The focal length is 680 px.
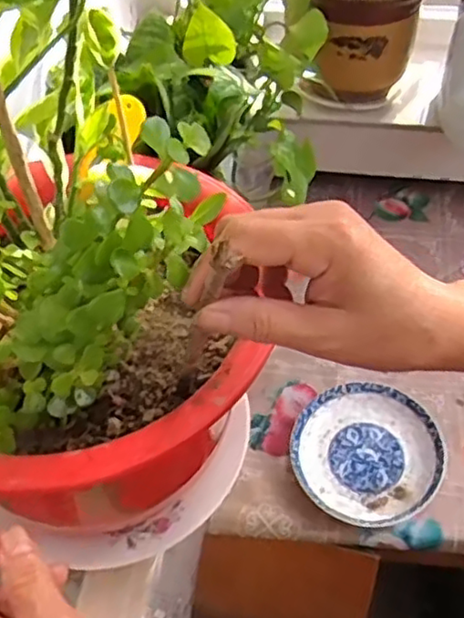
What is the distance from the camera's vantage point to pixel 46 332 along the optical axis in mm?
329

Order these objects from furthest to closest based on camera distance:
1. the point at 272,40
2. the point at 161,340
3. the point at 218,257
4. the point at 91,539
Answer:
1. the point at 272,40
2. the point at 91,539
3. the point at 161,340
4. the point at 218,257

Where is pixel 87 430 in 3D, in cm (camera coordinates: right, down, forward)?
(-8.6, 7.2, 41.7)

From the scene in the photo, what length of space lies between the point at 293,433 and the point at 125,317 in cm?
35.4

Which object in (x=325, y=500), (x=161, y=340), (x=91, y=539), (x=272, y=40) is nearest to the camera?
(x=161, y=340)

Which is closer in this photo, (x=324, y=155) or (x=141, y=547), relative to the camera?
(x=141, y=547)

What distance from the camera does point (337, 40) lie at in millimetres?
802

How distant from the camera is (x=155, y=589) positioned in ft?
1.798

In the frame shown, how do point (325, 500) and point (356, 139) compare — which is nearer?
point (325, 500)

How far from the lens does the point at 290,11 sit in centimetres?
79.9

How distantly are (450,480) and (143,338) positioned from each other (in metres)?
0.402

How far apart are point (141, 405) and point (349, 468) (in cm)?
35.0

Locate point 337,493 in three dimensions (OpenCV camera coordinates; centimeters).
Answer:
(10.6, 18.3, 68.8)

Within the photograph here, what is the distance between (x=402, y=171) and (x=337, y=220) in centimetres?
69.4

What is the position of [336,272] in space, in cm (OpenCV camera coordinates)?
(4.6, -1.6, 29.2)

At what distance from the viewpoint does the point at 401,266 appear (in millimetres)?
302

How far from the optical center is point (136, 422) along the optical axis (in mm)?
415

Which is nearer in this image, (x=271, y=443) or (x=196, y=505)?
(x=196, y=505)

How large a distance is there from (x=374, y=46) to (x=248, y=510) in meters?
0.551

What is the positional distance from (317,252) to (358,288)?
2.4 centimetres

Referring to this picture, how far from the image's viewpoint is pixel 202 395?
39.0 centimetres

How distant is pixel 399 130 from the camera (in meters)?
0.890

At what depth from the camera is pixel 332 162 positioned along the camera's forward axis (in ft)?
3.111
